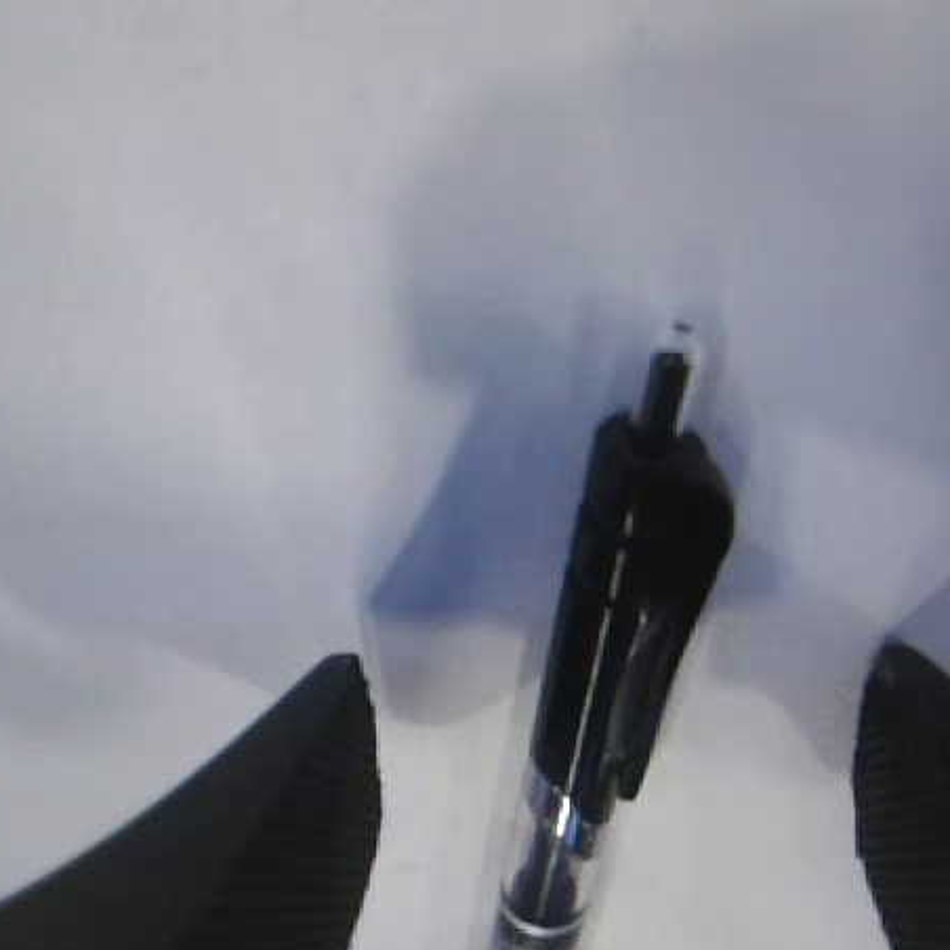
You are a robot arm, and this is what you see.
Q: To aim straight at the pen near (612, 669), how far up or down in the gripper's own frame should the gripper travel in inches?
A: Up 0.3 inches
